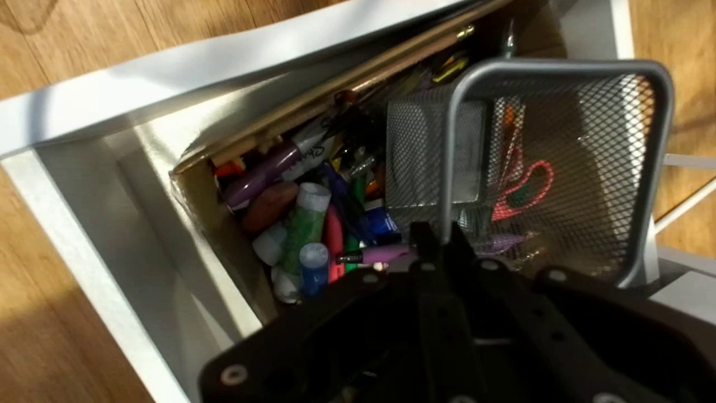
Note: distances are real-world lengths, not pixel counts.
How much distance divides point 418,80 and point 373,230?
3.94 inches

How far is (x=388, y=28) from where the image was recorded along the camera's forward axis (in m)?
0.215

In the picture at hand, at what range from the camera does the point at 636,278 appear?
0.284 metres

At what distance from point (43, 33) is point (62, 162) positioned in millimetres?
479

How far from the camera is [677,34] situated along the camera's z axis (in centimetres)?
87.8

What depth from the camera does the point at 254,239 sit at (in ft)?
0.884

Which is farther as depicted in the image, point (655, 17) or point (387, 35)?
point (655, 17)

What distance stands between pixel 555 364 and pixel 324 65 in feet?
0.847

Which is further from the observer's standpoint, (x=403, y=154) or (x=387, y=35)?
(x=387, y=35)

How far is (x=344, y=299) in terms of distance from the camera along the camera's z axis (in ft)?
0.362

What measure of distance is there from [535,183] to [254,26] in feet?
1.579

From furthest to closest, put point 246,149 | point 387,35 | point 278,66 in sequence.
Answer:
point 387,35 → point 246,149 → point 278,66

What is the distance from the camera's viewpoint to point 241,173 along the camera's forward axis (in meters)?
0.235

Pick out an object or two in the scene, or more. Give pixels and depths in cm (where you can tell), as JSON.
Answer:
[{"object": "box", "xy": [218, 218], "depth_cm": 21.9}, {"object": "bin", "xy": [559, 65]}]

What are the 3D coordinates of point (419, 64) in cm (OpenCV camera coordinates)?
(3.8, -9.0, 26.4)

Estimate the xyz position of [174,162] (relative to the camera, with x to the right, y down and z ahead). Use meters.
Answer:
(-0.127, -0.028, 0.279)

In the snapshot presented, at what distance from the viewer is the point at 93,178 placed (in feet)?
0.675

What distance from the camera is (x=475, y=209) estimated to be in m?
0.283
